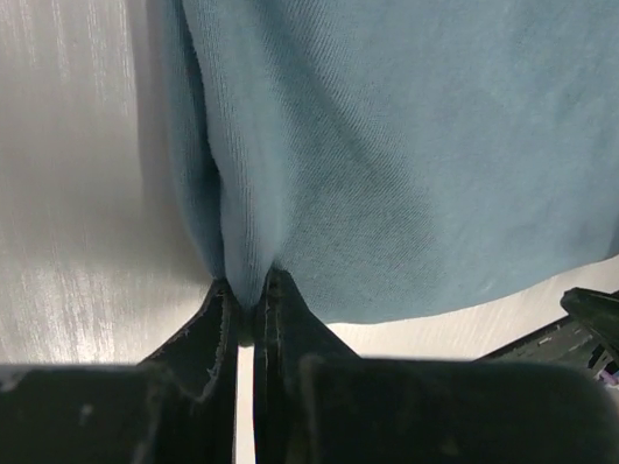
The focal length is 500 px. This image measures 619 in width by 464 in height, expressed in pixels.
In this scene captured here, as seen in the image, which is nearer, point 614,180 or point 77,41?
point 77,41

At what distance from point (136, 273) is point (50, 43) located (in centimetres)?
6.2

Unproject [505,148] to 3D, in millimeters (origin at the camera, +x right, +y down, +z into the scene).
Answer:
(70, -30, 187)

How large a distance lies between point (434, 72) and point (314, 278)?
72 mm

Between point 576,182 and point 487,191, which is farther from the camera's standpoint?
point 576,182

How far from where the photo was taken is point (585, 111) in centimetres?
20.2

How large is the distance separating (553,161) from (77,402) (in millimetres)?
213

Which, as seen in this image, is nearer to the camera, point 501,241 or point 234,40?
point 234,40

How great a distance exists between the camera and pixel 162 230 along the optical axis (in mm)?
126

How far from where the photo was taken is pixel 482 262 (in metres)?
0.214

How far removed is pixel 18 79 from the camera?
0.287 feet

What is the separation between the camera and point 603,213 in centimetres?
25.1

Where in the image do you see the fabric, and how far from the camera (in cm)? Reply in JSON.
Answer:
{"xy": [422, 120], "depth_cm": 15.4}

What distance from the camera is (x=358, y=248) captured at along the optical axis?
0.166 m

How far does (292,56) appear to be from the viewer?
120mm

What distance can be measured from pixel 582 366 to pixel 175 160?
41.6 cm

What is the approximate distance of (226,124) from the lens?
0.115 meters

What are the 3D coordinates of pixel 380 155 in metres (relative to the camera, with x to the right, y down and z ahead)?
(0.021, -0.023, 0.151)
